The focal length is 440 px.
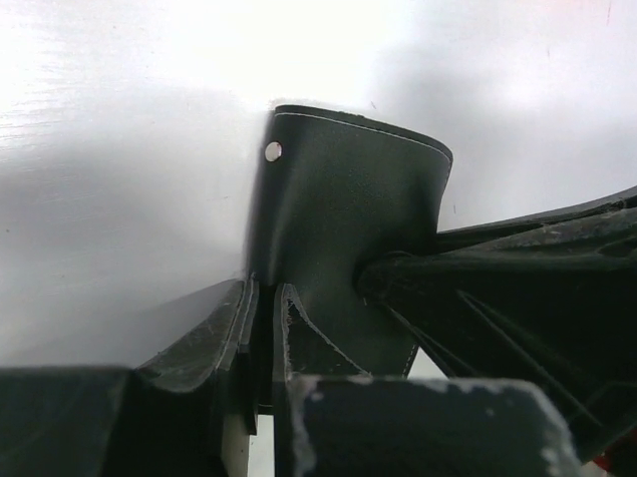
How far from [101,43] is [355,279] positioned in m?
0.114

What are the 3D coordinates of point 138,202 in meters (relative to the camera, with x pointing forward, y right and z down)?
(0.123, -0.053, -0.010)

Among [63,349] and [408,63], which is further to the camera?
[408,63]

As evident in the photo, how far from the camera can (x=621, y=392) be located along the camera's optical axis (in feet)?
0.347

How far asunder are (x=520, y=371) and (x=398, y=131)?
0.093 meters

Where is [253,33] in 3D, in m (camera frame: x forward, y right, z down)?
(0.140, -0.021, -0.067)

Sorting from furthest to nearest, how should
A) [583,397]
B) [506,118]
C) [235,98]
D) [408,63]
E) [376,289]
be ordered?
[506,118], [408,63], [376,289], [235,98], [583,397]

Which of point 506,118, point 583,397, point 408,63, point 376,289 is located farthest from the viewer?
point 506,118

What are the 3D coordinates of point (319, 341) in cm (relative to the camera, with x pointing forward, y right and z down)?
(9.1, 0.0, 2.1)

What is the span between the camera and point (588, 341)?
0.111 m

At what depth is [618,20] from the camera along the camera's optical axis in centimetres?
33.6

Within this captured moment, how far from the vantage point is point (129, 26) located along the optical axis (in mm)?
115

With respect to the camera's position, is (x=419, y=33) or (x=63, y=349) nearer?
(x=63, y=349)

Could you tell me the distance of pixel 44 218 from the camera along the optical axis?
10.7 cm

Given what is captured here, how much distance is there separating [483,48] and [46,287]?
223mm

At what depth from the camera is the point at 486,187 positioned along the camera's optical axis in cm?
24.9

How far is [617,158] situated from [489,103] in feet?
0.687

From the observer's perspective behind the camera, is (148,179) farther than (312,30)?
No

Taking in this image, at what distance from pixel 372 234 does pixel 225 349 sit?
0.096 metres

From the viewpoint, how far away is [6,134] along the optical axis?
99mm

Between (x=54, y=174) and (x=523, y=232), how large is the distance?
14.2 centimetres

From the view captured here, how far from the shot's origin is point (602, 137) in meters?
0.349

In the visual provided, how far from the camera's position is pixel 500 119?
9.79 inches
